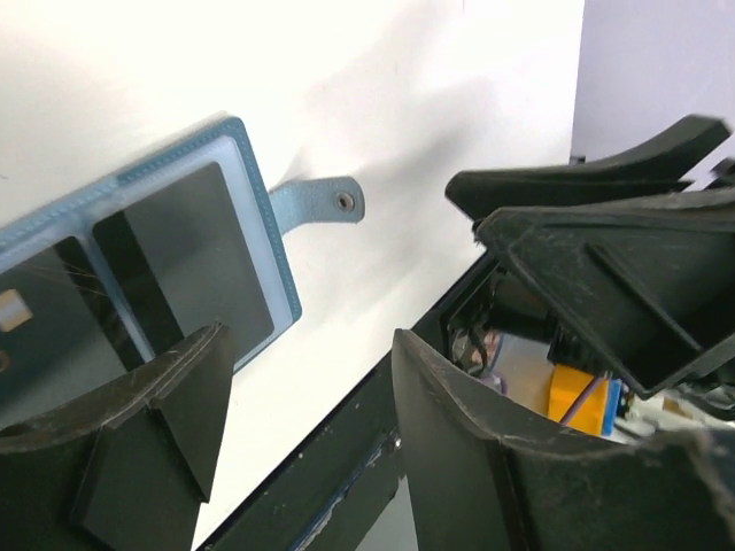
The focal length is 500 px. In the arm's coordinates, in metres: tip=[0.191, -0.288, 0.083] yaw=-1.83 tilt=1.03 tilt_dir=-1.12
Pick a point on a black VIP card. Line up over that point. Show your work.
Black VIP card: pixel (5, 343)
Going straight down, the gripper lands at: (178, 292)
Gap right in the picture ≈ -0.060 m
Gap up in the picture ≈ 0.000 m
Picture right, in the arm's axes = (cos(yaw), sin(yaw)) = (cos(-1.83), sin(-1.83)) = (-0.256, -0.967)
Picture up, in the arm's axes = (-sin(yaw), cos(yaw)) = (0.967, -0.256)
Move = gap right * picture right + gap up * picture up = -0.060 * (-0.256, -0.967) + 0.000 * (0.967, -0.256) = (0.015, 0.058) m
New position = tip + move = (0.191, -0.288) + (0.015, 0.058) = (0.206, -0.230) m
Length of the move = sqrt(0.015^2 + 0.058^2) = 0.060 m
Lined up already (within 0.02 m)? 0.060 >= 0.02, so no
